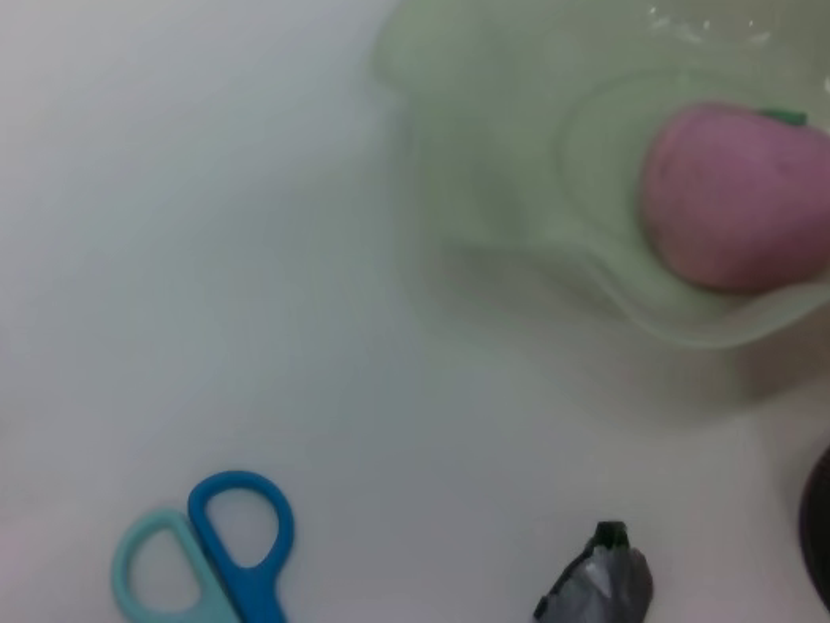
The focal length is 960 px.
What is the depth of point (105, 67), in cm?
40.7
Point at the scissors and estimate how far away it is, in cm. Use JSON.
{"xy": [246, 598], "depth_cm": 26.2}
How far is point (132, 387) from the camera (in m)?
0.31
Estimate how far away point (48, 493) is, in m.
0.29
